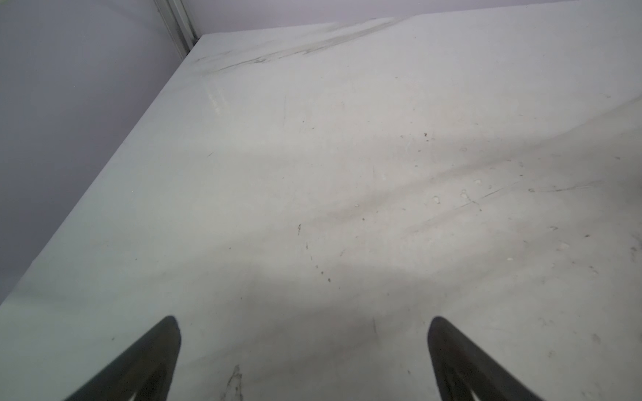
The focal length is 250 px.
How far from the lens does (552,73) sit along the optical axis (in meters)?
0.24

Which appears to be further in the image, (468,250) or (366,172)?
(366,172)

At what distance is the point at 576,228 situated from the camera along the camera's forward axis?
15.7cm

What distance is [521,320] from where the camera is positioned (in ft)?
0.44

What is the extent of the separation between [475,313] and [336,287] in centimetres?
7.3

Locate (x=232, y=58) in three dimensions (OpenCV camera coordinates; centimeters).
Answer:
(-11.9, -17.8, 32.0)

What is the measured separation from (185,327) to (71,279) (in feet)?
0.34

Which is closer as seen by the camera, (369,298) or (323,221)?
(369,298)

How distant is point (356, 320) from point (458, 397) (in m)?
0.06

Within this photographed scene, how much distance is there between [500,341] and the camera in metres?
0.13

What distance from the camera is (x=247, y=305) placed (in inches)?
5.85

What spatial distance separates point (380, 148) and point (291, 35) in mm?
238

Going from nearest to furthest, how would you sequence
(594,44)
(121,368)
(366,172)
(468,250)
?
(121,368)
(468,250)
(366,172)
(594,44)

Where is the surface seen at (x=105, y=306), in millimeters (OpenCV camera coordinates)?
(-140, 65, 155)

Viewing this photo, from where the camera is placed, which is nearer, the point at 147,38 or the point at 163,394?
the point at 163,394

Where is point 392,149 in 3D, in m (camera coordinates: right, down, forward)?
(0.058, -0.039, 0.205)

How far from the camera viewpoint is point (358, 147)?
0.21 m

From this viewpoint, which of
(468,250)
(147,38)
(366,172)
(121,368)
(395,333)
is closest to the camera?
(121,368)

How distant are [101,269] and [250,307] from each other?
11.9cm

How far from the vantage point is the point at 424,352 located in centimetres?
13.0

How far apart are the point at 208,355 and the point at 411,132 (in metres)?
0.21

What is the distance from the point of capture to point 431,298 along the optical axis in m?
0.14

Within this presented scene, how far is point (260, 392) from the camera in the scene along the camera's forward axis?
12.6 cm
